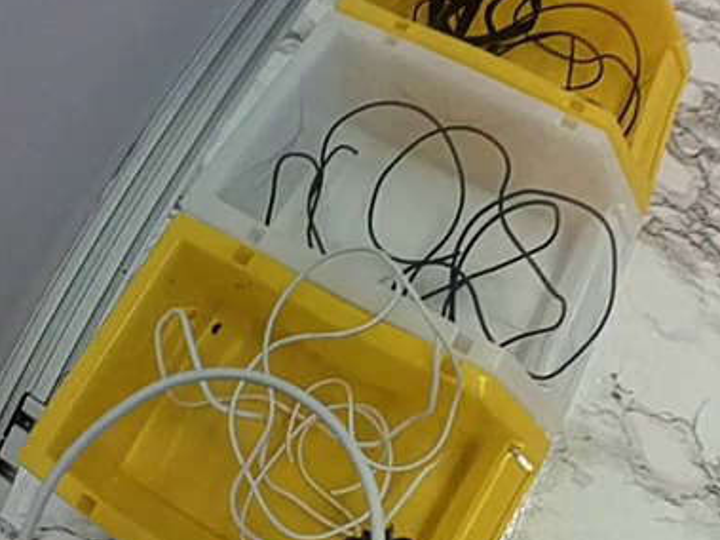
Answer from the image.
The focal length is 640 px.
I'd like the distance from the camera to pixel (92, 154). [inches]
14.1
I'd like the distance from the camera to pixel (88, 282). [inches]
13.7
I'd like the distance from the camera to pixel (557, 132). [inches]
10.5
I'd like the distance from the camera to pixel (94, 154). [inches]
14.2
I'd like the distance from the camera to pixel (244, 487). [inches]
11.2
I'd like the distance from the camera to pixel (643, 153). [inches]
11.8
